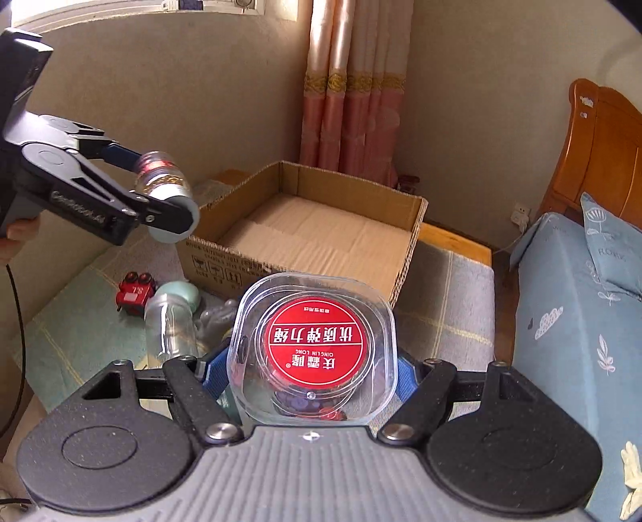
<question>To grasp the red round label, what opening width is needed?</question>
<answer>4.1 cm</answer>
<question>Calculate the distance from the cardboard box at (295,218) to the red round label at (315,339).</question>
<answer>36.4 cm</answer>
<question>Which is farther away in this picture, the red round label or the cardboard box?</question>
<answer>The cardboard box</answer>
